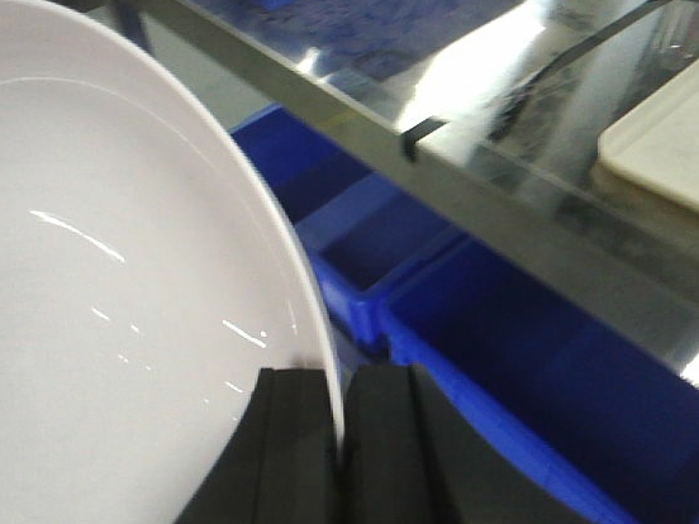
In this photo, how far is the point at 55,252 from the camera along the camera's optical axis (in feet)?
0.538

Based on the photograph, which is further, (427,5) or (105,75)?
(427,5)

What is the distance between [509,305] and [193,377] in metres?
0.869

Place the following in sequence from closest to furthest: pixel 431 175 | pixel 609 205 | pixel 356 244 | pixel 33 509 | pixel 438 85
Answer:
pixel 33 509 < pixel 609 205 < pixel 431 175 < pixel 438 85 < pixel 356 244

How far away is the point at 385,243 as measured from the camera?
1.098 m

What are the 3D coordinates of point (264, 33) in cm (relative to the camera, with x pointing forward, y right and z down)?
(64.3, -8.8, -23.7)

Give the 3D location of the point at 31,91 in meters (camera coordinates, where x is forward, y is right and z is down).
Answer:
(0.155, -0.079, -0.043)

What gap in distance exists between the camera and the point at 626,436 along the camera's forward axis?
2.695 feet

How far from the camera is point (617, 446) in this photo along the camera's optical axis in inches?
32.01

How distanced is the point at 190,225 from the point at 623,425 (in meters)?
0.817

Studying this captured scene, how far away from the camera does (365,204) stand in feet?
3.850

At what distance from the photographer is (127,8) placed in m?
0.919

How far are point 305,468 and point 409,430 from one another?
0.019 meters

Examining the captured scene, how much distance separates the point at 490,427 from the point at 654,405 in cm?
28.3

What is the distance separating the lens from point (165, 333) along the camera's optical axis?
15.8 centimetres

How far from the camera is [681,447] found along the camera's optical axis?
802mm

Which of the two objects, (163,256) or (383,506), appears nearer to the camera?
(383,506)

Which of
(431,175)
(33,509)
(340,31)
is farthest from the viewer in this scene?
(340,31)

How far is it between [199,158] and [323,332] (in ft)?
0.181

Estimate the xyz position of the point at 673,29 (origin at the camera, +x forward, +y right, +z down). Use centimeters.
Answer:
(60.4, 31.0, -22.3)

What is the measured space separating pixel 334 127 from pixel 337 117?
0.014 metres

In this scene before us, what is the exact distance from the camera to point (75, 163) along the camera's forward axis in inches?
6.23

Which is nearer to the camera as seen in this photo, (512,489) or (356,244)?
(512,489)
